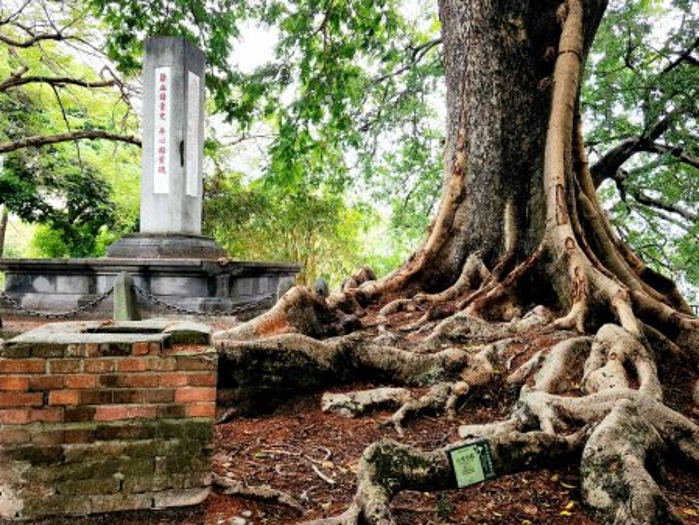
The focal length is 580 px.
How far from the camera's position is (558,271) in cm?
532

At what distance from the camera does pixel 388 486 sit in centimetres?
247

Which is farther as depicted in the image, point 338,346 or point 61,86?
point 61,86

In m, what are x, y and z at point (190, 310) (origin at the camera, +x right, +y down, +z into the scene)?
(-2.50, 0.76, 8.99)

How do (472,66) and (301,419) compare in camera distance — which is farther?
(472,66)

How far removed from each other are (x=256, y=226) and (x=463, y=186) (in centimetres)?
1349

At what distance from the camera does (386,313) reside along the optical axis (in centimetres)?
565

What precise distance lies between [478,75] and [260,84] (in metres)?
5.08

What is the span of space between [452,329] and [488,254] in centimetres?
136

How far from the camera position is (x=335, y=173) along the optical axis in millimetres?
13854

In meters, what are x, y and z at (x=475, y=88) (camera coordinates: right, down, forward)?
(1.29, -1.80, 6.05)

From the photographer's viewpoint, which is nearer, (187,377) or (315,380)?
(187,377)

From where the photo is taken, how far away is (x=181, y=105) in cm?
1035

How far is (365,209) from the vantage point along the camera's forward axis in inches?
753

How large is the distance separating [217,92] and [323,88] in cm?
188

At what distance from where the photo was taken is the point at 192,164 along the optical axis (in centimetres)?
1069

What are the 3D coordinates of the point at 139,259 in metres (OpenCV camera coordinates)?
(-3.52, -0.05, 9.50)

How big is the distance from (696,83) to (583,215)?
3762 millimetres

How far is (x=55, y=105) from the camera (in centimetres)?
1952

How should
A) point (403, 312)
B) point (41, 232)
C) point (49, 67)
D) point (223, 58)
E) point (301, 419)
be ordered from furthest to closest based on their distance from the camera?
point (41, 232) → point (49, 67) → point (223, 58) → point (403, 312) → point (301, 419)

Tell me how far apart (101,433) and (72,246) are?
73.4 ft

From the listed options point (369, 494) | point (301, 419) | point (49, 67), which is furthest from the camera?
point (49, 67)

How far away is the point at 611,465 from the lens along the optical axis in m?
2.73
